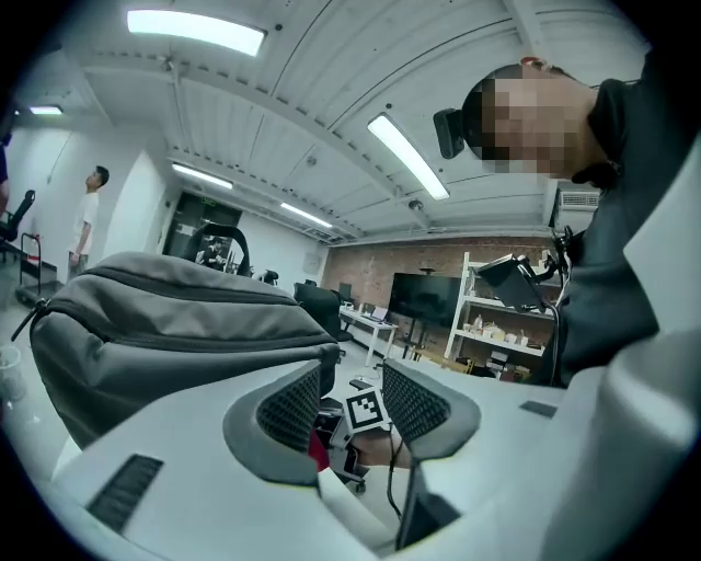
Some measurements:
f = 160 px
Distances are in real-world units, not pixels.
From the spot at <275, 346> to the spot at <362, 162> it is 2.39 meters.
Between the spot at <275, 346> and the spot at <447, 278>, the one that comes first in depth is the spot at <275, 346>.
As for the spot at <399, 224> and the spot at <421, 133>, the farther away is the spot at <399, 224>.
